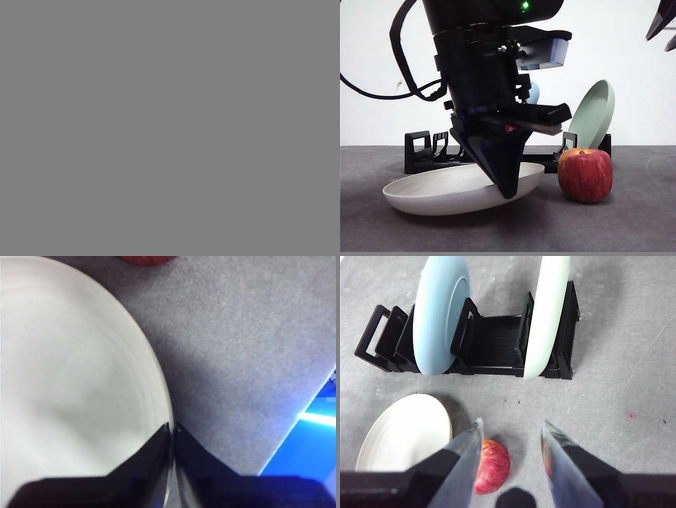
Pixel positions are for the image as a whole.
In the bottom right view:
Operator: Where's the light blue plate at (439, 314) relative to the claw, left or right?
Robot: left
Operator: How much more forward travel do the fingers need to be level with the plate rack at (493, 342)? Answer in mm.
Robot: 323mm
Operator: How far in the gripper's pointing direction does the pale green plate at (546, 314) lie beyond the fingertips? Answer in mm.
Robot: 118mm
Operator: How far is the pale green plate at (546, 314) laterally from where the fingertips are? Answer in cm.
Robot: right: 3.3cm
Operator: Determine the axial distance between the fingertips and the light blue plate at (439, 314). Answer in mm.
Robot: 191mm
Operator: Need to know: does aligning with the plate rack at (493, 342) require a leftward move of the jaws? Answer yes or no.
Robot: yes
